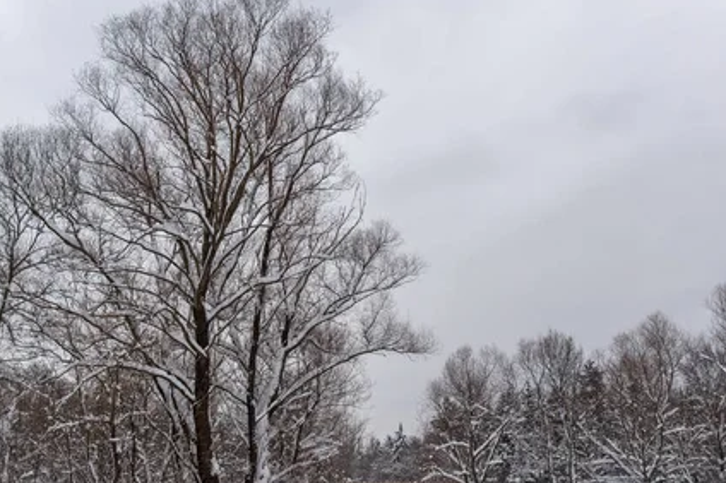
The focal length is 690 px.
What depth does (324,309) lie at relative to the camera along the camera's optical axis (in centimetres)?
1621

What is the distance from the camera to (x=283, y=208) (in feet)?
51.3

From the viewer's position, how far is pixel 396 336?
16265 millimetres

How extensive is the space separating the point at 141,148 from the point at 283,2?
447 centimetres

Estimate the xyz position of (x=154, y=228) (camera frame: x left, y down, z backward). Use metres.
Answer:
(4.01, -0.24, -13.25)

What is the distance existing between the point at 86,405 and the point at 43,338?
4199 millimetres

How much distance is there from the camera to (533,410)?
49102mm

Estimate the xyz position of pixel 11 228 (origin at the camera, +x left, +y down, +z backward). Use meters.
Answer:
(8.72, -0.31, -16.99)

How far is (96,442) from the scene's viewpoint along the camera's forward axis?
61.9 feet

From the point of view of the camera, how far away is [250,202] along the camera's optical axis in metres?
16.0

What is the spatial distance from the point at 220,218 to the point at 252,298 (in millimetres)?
2185

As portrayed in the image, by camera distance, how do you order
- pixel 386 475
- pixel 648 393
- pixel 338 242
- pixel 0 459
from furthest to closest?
pixel 386 475, pixel 648 393, pixel 0 459, pixel 338 242

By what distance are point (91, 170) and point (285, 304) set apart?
5.30 meters

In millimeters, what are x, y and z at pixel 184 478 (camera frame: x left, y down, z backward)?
(4196, 5555, -15790)

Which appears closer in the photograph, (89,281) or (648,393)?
(89,281)

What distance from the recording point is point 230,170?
48.8 feet

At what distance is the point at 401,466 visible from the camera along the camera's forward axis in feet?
230

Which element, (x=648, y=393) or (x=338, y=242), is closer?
(x=338, y=242)

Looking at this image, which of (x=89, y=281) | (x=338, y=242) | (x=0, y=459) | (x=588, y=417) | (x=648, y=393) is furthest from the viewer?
(x=588, y=417)

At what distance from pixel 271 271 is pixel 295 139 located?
11.2ft

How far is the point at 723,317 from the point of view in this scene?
37868 millimetres

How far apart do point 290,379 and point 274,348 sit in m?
2.09
